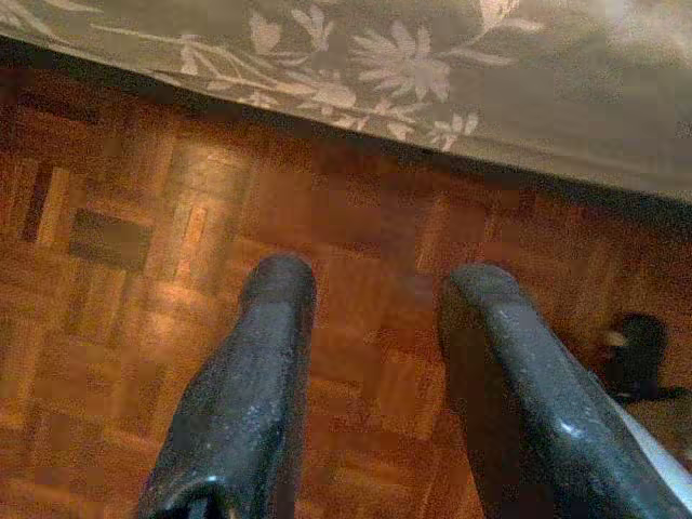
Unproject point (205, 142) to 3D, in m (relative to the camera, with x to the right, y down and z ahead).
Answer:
(-0.216, -0.180, 0.663)

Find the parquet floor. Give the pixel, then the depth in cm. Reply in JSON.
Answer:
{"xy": [131, 325], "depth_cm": 68.3}

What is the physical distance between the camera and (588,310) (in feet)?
2.15

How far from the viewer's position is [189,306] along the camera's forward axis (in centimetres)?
67.7

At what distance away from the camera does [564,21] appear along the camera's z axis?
0.893ft

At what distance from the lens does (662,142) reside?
0.35 metres

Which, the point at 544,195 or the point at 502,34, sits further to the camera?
the point at 544,195

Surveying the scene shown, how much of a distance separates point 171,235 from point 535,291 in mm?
562

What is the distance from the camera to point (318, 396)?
0.69 meters

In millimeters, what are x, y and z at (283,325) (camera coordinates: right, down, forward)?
(-10, 10, 68)

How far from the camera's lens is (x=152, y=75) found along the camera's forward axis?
1.559 feet

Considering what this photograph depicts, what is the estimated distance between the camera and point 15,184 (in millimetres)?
681

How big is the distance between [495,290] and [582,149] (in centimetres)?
38.0

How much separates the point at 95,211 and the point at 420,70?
56.1 cm

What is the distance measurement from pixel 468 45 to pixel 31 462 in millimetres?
860

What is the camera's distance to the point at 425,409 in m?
0.69

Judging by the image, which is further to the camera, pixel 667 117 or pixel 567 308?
pixel 567 308

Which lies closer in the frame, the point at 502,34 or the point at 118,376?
the point at 502,34
